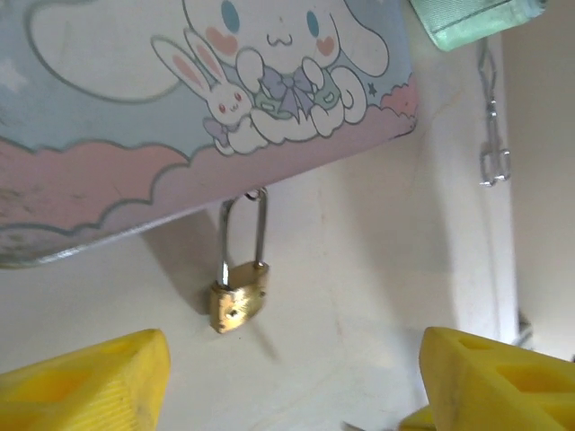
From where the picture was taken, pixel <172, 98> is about 8 cm away.
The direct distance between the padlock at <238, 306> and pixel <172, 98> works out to 10 cm.
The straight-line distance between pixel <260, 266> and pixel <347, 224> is 10 cm.
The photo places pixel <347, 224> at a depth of 25 cm.
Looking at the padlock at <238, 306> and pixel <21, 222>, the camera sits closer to pixel <21, 222>.
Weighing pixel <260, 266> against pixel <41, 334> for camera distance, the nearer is pixel <41, 334>.
